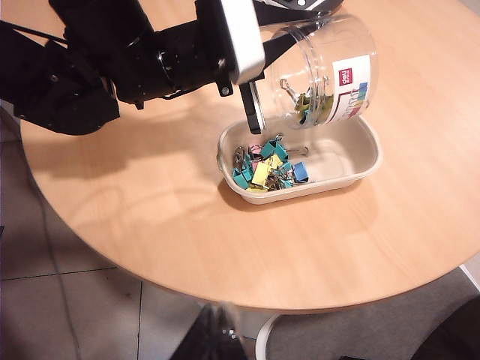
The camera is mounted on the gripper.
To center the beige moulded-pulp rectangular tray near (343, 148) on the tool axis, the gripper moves 13.4 cm to the right and 12.1 cm down.
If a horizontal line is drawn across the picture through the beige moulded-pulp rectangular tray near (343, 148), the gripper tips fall below it.
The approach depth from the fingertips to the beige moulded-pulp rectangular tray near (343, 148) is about 34.9 cm.
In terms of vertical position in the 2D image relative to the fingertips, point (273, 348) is further down.
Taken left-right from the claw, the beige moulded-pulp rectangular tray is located 13.4 cm to the right.
